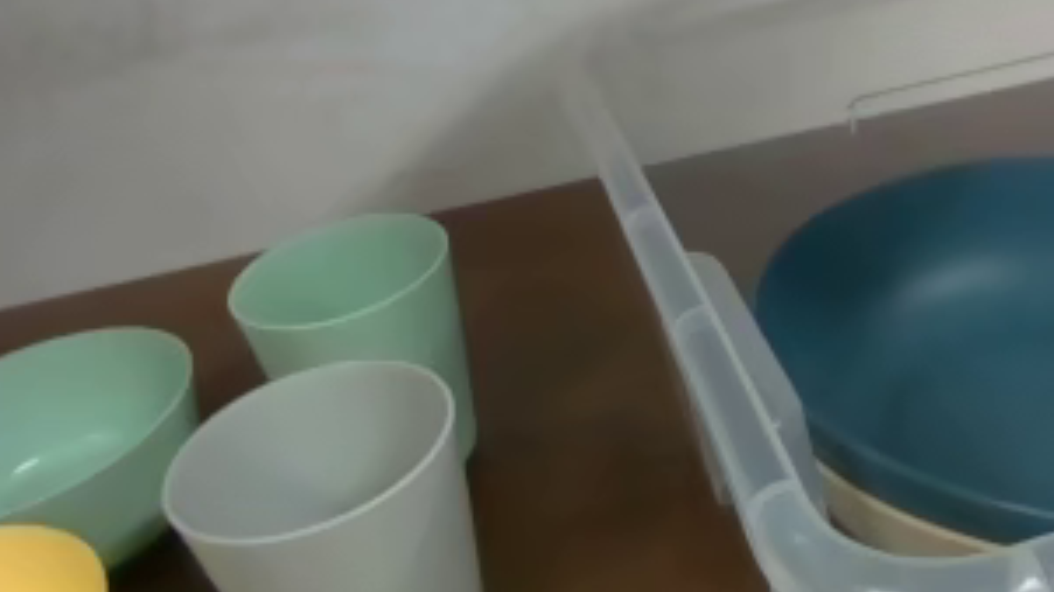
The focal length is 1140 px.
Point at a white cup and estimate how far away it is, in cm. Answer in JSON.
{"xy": [316, 485], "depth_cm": 33.1}
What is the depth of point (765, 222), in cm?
41.6
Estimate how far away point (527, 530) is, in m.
0.39
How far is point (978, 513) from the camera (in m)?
0.26
